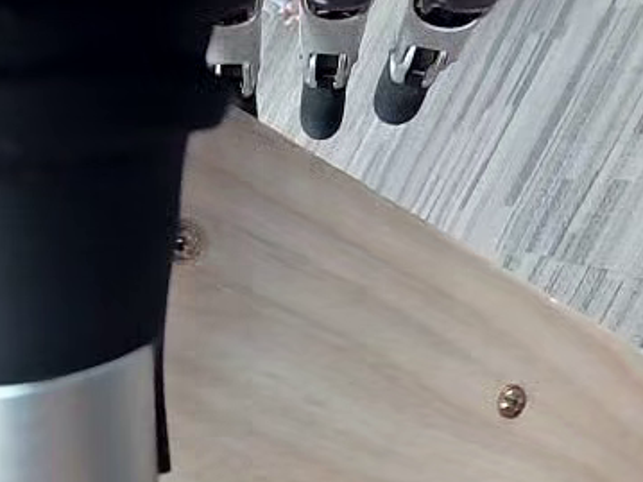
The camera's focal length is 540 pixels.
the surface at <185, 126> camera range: 6.0cm.
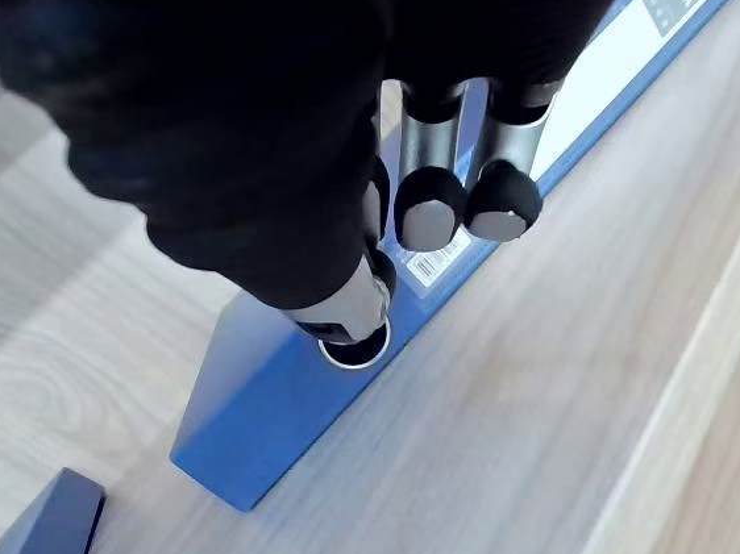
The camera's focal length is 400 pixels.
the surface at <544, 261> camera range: 17.1cm.
